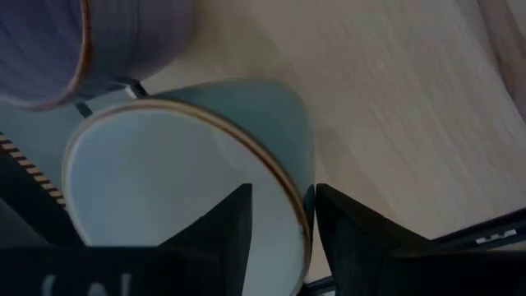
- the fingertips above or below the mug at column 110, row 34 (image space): below
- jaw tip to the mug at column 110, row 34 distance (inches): 3.6
